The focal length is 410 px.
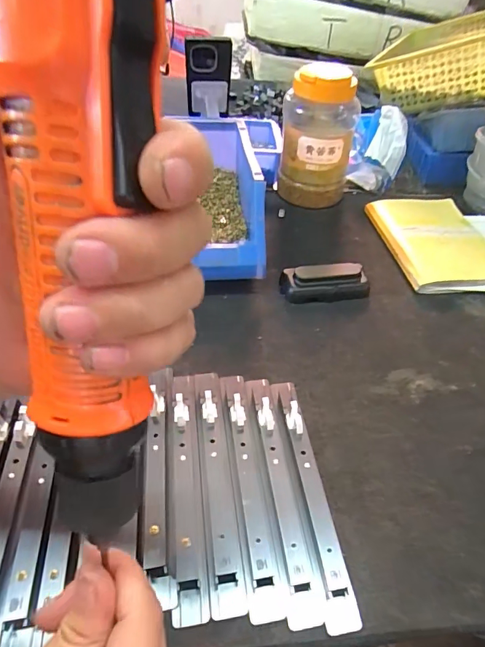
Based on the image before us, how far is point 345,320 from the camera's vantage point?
47.7 centimetres

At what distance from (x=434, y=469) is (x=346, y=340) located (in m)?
0.17

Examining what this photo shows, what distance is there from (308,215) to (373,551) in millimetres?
500

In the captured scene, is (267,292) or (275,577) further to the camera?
(267,292)

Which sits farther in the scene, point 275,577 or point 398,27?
point 398,27

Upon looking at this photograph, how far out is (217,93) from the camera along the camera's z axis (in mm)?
770

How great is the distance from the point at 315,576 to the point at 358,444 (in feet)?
0.41

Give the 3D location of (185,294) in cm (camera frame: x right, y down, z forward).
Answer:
(-1.9, -1.0, 14.9)

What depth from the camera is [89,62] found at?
0.364 feet

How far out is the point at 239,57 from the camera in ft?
4.22

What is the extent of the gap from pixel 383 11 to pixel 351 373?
40.35 inches

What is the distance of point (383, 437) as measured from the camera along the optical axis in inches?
14.28

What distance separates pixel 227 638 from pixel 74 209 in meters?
0.27

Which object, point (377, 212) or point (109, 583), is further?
point (377, 212)

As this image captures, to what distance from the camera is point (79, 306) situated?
12.5 cm

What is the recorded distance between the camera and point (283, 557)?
0.894 feet

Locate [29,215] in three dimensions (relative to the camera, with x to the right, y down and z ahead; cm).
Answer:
(-6.1, -3.0, 12.8)

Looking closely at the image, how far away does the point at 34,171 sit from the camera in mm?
123

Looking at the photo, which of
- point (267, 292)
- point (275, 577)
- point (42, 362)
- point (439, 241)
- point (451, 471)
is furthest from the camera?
point (439, 241)

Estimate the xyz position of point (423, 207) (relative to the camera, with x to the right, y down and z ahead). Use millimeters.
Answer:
(289, -182, 650)

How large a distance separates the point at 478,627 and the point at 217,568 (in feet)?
0.60

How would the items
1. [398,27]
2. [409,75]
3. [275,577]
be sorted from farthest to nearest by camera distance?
[398,27], [409,75], [275,577]

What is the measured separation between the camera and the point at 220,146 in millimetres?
610
